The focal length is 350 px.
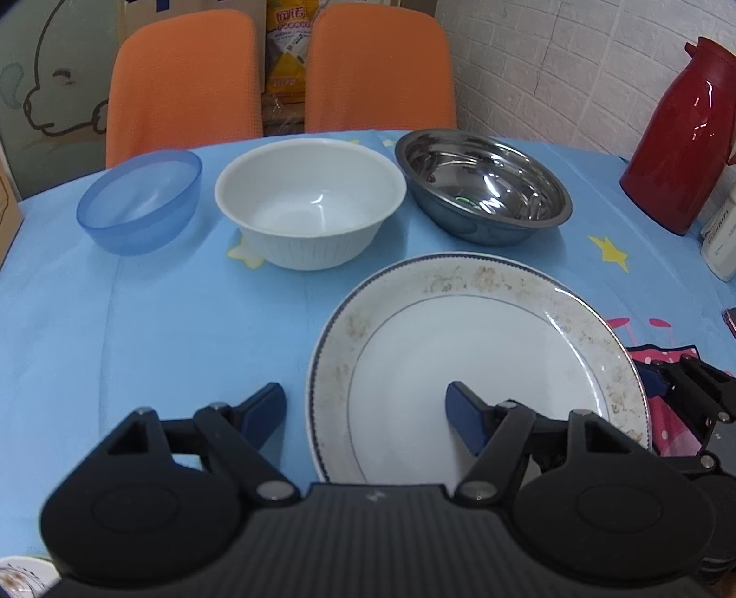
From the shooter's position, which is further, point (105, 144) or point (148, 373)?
point (105, 144)

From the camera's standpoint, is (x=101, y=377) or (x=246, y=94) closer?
(x=101, y=377)

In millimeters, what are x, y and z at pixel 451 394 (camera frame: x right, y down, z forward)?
(36, 41, 142)

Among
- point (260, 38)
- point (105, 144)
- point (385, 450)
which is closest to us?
point (385, 450)

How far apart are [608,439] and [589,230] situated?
287 millimetres

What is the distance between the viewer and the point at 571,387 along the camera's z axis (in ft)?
0.544

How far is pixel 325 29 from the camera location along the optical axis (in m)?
0.582

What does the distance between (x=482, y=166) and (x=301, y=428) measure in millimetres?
249

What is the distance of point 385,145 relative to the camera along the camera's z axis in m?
0.333

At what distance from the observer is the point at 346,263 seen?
21.9 centimetres

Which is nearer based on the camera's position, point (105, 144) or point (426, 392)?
point (426, 392)

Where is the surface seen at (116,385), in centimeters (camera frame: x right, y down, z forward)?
(-13.6, 4.5, 14.5)

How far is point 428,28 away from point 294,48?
16.55 inches

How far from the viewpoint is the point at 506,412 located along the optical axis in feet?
0.325

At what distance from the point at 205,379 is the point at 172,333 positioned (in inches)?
1.47

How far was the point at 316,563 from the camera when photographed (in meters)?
0.041

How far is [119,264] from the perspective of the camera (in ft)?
0.650

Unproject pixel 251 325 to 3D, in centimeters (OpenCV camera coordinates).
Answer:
(-6.4, 1.4, 18.2)

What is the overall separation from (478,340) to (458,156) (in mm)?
169

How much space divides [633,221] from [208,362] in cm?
45.8

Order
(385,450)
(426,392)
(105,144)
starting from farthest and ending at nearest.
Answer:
(105,144)
(426,392)
(385,450)

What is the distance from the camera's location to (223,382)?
158mm

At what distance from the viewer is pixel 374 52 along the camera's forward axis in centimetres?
64.0
